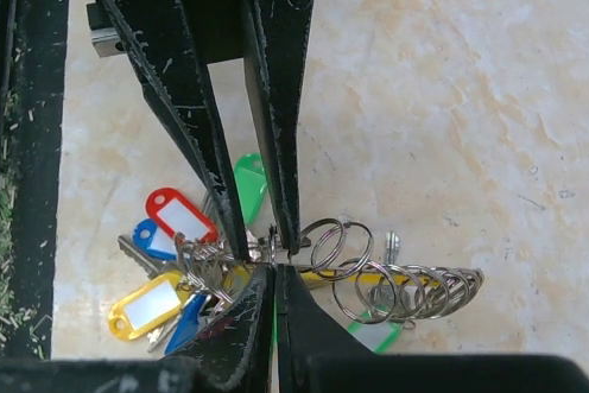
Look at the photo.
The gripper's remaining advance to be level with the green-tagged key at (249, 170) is 4.5 inches.
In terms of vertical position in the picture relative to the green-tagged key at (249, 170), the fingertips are further down.
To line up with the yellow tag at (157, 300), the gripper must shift left.
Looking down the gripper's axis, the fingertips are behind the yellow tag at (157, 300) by 1.8 inches.
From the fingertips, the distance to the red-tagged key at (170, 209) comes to 5.4 inches.
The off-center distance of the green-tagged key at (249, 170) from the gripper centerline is 0.8 inches left.
